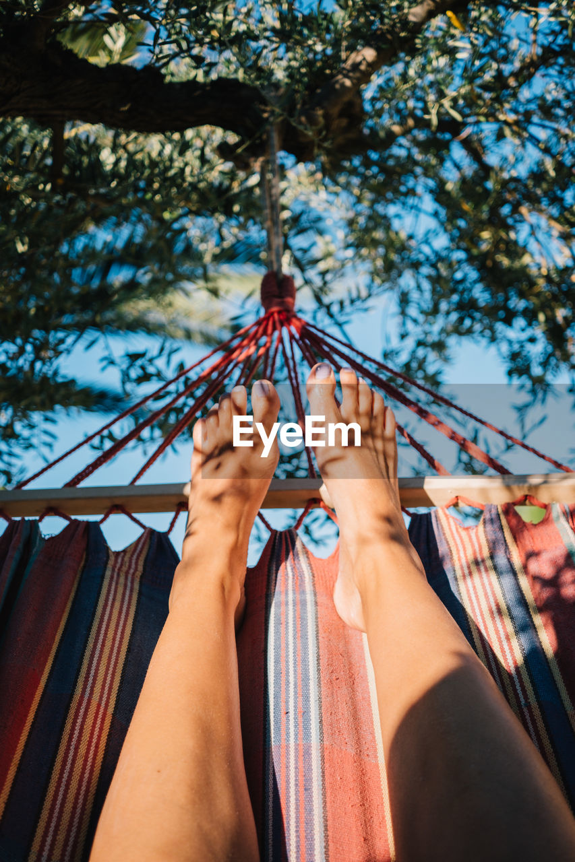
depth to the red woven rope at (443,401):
35.5 inches
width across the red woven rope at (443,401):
0.3 inches
